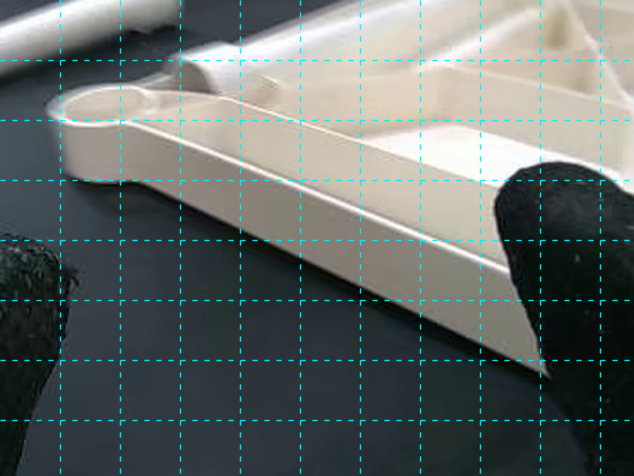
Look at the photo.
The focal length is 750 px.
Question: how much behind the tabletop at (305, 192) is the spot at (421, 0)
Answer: ~0.234 meters.

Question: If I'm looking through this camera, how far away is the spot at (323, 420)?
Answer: ~0.252 meters.

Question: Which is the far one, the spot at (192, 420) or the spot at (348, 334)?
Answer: The spot at (348, 334).

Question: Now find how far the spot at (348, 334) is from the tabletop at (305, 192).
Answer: ~0.062 meters.

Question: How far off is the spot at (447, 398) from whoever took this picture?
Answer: ~0.261 meters.

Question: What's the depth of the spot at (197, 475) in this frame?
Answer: ~0.231 meters.

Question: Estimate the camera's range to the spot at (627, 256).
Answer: ~0.079 meters.

